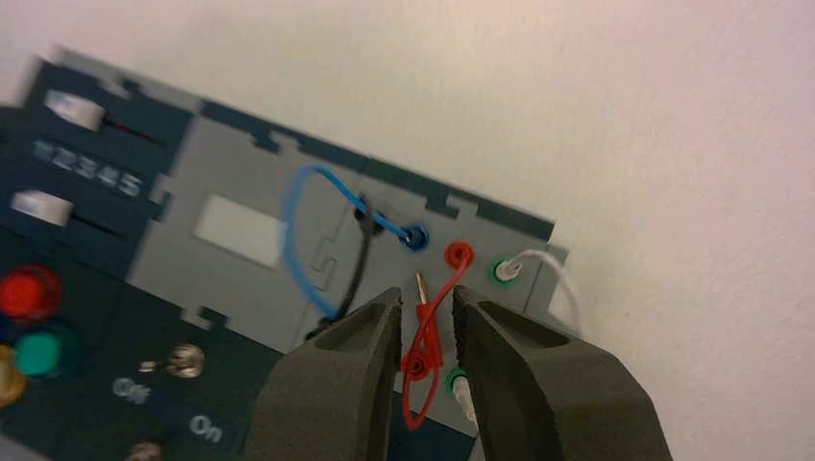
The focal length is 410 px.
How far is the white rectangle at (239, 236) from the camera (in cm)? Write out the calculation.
Physical span: about 2.5 cm
Edges: (233, 252), (250, 209)
Span in the image = sqrt((250 - 233)^2 + (252 - 209)^2) = 46 px
Depth = focal length * physical span / span in the image = 410 * 2.5 / 46 = 22.3 cm
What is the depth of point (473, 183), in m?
0.289
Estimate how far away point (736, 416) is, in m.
0.258
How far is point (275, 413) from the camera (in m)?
0.070
